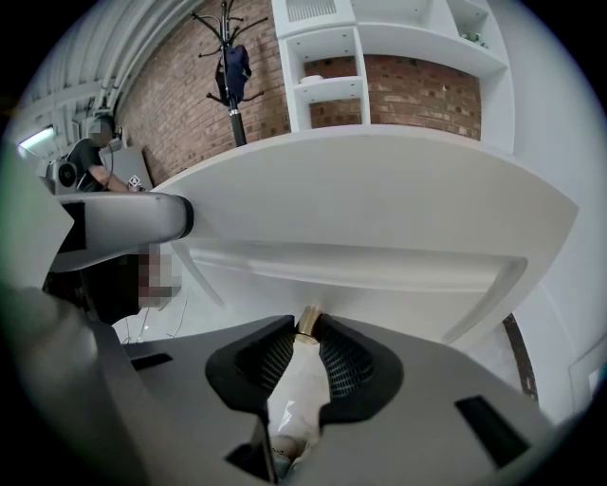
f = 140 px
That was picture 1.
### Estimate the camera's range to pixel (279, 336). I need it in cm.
Looks like 8.3 centimetres.

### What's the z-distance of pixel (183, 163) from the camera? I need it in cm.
103.6 centimetres from the camera.

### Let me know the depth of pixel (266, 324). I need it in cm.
I'd say 8.6 centimetres.

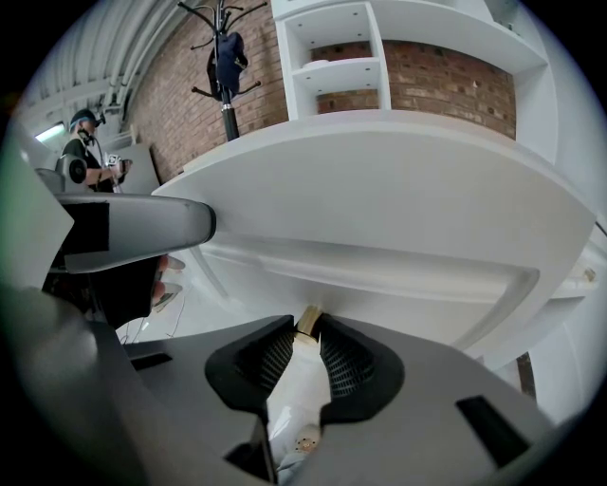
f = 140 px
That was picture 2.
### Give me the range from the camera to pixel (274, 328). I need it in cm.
I'd say 7.7 centimetres.

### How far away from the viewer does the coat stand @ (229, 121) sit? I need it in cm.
Approximately 40.6 centimetres.

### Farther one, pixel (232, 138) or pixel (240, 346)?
I think pixel (232, 138).

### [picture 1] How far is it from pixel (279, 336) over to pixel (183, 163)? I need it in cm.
roughly 173.8 centimetres

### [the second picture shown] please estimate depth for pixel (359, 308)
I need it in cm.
Maybe 8.1 centimetres.

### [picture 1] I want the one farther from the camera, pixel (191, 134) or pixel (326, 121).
I think pixel (191, 134).

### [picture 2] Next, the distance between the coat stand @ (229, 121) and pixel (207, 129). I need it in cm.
Straight line: 70.1 centimetres.

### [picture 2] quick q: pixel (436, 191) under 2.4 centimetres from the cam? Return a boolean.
false

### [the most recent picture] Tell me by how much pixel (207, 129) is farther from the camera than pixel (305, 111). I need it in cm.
My estimate is 37.5 centimetres.

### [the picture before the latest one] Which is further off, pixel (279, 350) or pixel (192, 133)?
Pixel (192, 133) is deeper.

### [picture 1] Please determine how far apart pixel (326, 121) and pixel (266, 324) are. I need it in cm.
~94.0 centimetres

